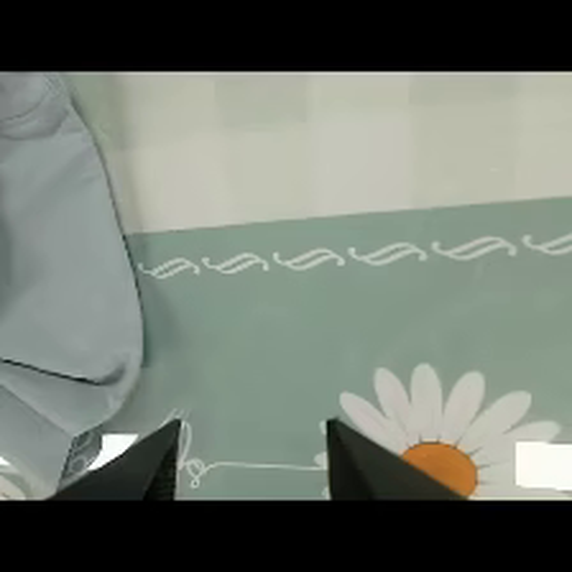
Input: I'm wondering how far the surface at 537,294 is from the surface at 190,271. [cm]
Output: 15.7 centimetres
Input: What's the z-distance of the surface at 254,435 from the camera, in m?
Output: 0.314 metres
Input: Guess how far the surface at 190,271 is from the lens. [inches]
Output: 11.5 inches
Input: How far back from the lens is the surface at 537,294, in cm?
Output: 24.4 centimetres
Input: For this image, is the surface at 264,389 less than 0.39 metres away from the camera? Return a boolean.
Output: true
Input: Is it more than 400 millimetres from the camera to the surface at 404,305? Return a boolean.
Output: false
